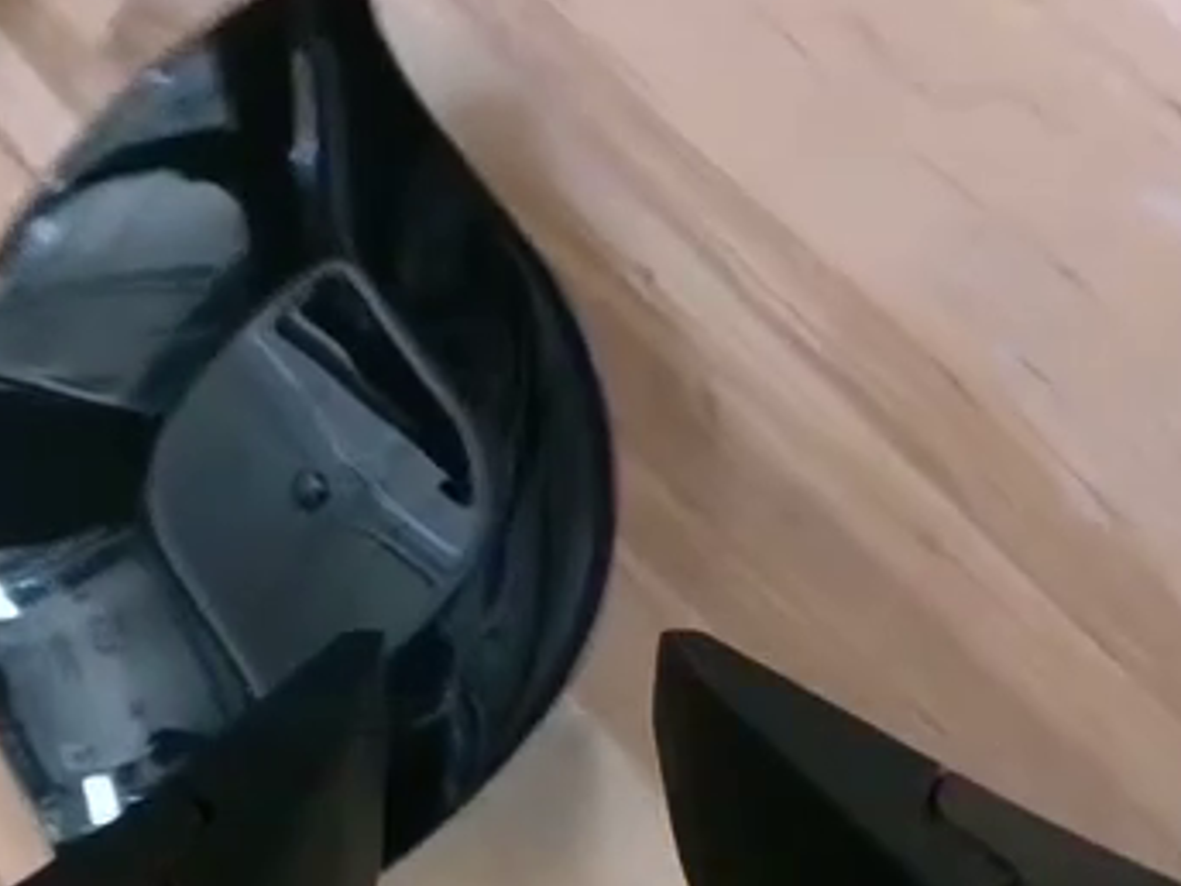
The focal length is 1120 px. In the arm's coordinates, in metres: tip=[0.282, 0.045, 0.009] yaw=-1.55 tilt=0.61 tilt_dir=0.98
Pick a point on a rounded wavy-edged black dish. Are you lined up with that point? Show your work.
Rounded wavy-edged black dish: at (266, 451)
Spot straight below the gripper: (583, 651)
Error right in the picture ≈ -0.044 m
Error up in the picture ≈ 0.021 m
Picture right, in the arm's axes = (cos(yaw), sin(yaw)) = (cos(-1.55), sin(-1.55)) = (0.021, -1.000)
Picture up, in the arm's axes = (-sin(yaw), cos(yaw)) = (1.000, 0.021)
Move = error right × picture right + error up × picture up = -0.044 × (0.021, -1.000) + 0.021 × (1.000, 0.021) = (0.020, 0.044) m
New position = tip + move = (0.282, 0.045) + (0.020, 0.044) = (0.302, 0.089) m
Length of the move = √(0.020² + 0.044²) = 0.048 m
Lined up (within 0.02 m)? 0.048 ≥ 0.02, so no
